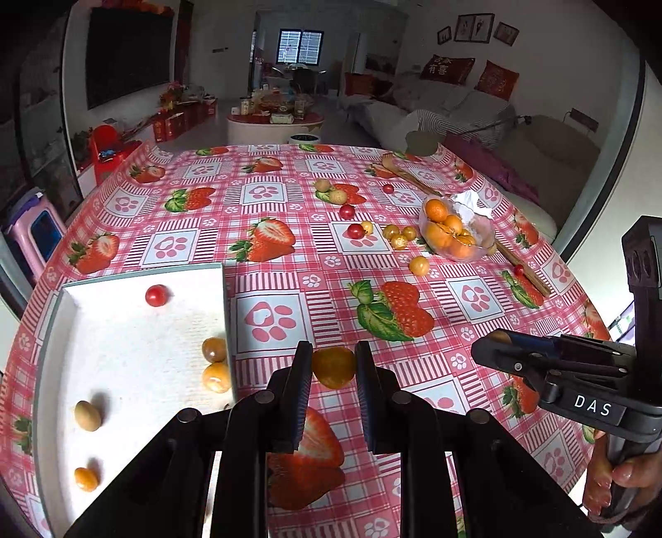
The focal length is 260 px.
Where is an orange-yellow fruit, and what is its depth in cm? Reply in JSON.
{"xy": [333, 368], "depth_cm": 11.8}
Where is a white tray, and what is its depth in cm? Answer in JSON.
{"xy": [123, 352], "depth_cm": 17.1}
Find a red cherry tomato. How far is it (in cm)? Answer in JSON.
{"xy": [156, 295], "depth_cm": 20.5}
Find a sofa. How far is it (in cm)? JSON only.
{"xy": [475, 111], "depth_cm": 149.6}
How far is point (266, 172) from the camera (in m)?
0.437
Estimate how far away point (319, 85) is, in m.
4.256
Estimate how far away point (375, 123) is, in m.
2.028
